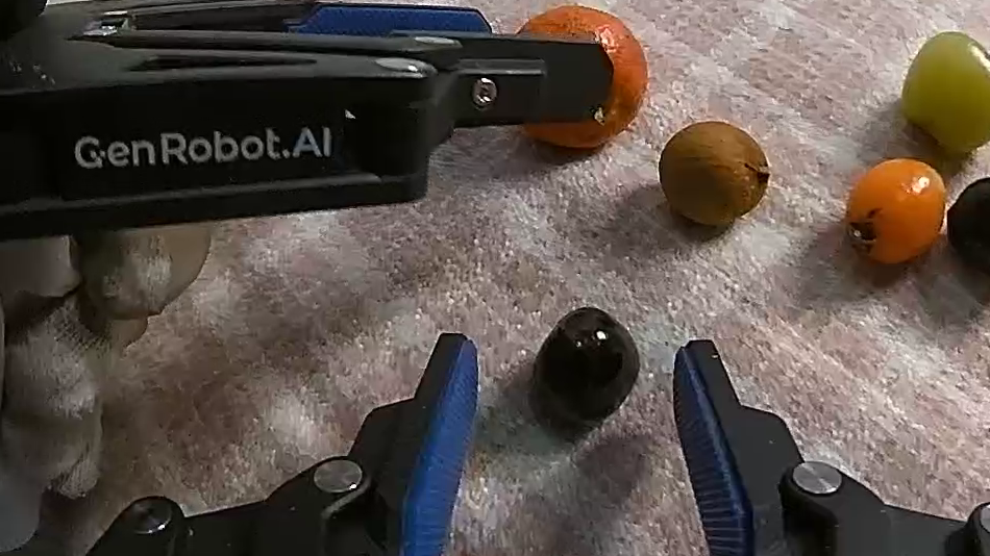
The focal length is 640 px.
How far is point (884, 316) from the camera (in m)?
0.139
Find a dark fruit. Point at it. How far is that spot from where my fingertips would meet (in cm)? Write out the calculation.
Where the fingertips would meet: pixel (574, 370), depth ~ 12.9 cm
Dark fruit: pixel (586, 365), depth ~ 12.4 cm
Forward = object depth - fingertip depth = 12.4 - 12.9 = -0.5 cm
Right of the fingertips ~ 0.2 cm
Down from the fingertips ~ -0.2 cm
Distance = sqrt(forward**2 + right**2 + down**2) = sqrt((-0.5)**2 + 0.2**2 + (-0.2)**2) = 0.6 cm
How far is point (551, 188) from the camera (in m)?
0.172
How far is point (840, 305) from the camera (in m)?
0.142
